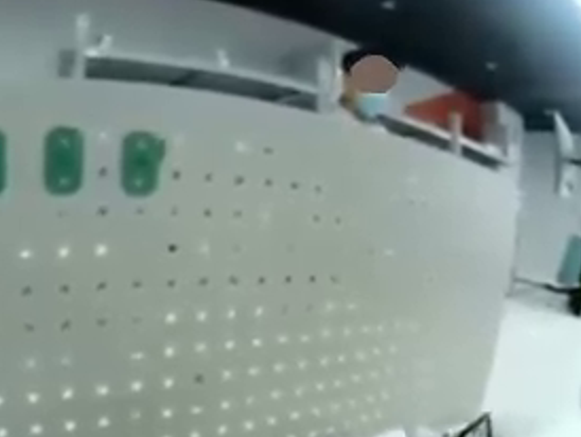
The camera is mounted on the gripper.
Locate the white perforated mounting plate with one point.
Answer:
(210, 331)
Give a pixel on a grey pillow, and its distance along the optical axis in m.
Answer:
I don't see the grey pillow anywhere in the frame.
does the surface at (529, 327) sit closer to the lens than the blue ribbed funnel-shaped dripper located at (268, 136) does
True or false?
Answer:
This image doesn't seem to have a blue ribbed funnel-shaped dripper in it.
How far are the surface at (283, 211) and the surface at (43, 49) from each other (m)? Round it.
Answer:
2.7 meters
